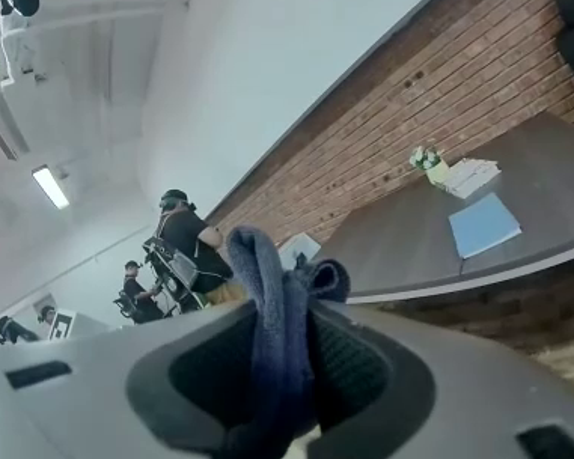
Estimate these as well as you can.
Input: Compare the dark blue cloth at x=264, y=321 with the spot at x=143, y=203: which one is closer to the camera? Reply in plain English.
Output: Comparing the dark blue cloth at x=264, y=321 with the spot at x=143, y=203, the nearer to the camera is the dark blue cloth at x=264, y=321.
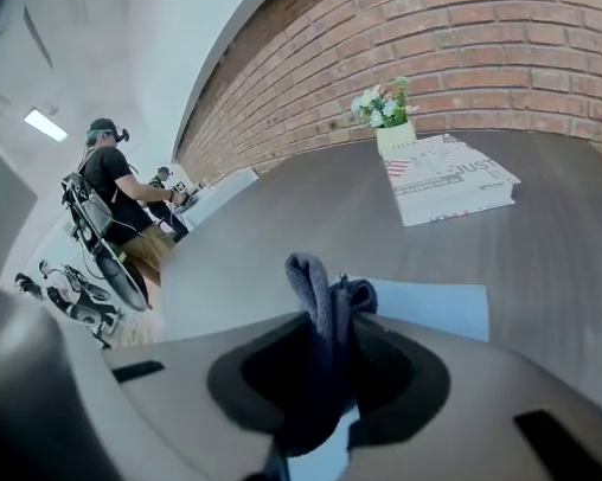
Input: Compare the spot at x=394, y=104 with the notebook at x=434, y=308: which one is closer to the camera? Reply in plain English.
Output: Comparing the spot at x=394, y=104 with the notebook at x=434, y=308, the nearer to the camera is the notebook at x=434, y=308.
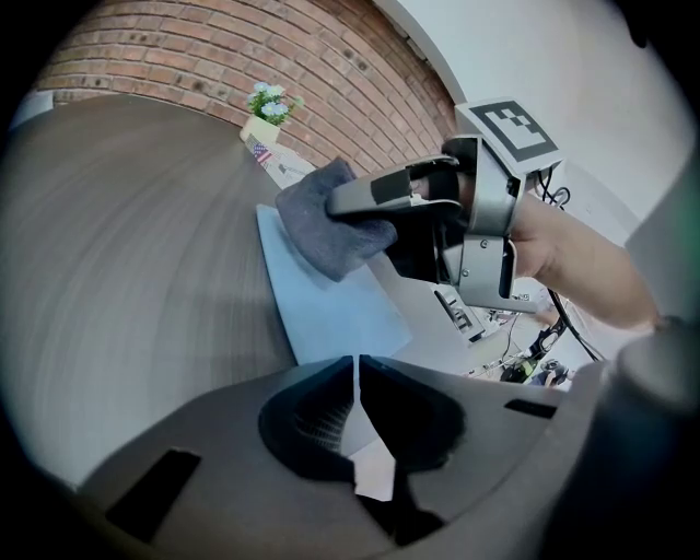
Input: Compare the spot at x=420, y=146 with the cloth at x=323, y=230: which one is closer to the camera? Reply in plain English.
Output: Comparing the spot at x=420, y=146 with the cloth at x=323, y=230, the nearer to the camera is the cloth at x=323, y=230.
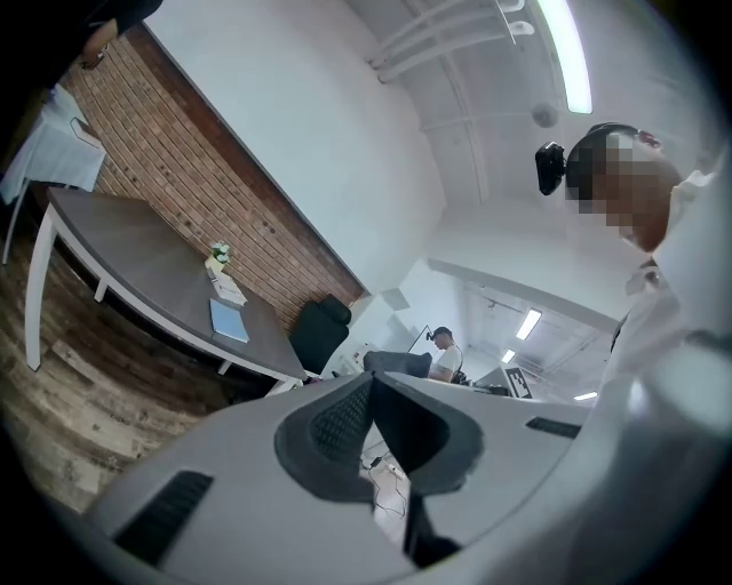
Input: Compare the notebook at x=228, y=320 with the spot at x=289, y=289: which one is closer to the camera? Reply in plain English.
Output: Comparing the notebook at x=228, y=320 with the spot at x=289, y=289, the nearer to the camera is the notebook at x=228, y=320.
